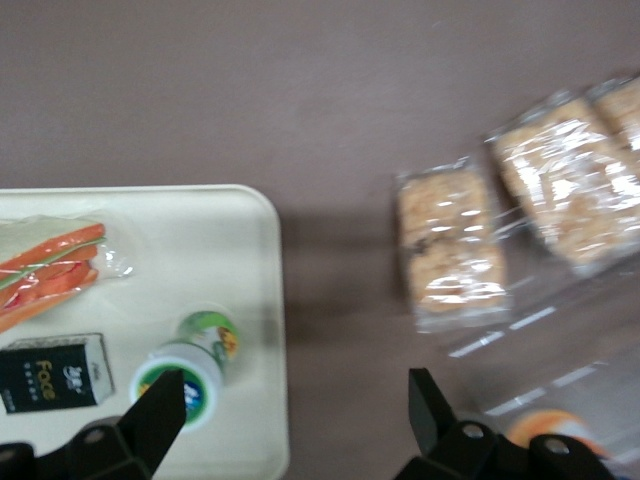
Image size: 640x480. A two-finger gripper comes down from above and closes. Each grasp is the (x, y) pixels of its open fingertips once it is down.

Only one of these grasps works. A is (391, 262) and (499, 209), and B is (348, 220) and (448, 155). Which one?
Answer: A

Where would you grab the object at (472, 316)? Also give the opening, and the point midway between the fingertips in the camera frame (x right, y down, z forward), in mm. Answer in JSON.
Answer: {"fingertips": [[389, 249], [504, 239]], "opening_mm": 86, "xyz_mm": [90, 3, 282]}

